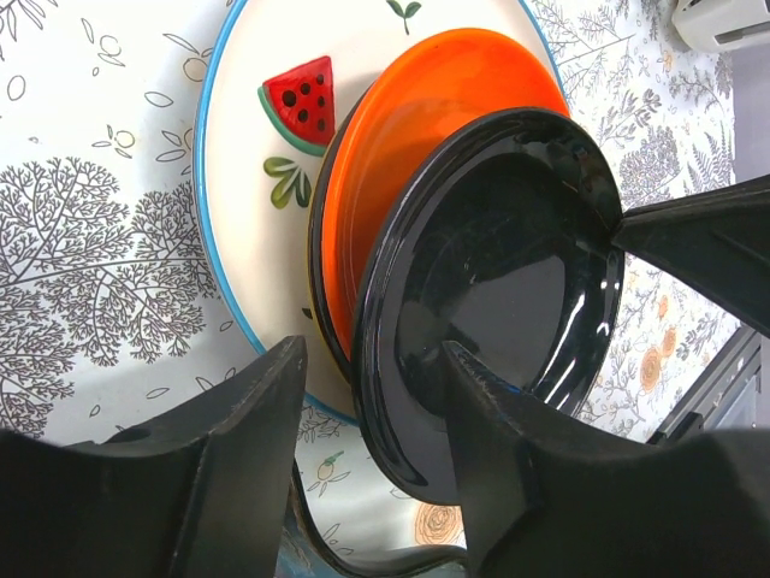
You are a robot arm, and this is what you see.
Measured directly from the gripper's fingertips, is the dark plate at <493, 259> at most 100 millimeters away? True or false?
true
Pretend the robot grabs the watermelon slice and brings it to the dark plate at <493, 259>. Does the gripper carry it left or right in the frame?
right
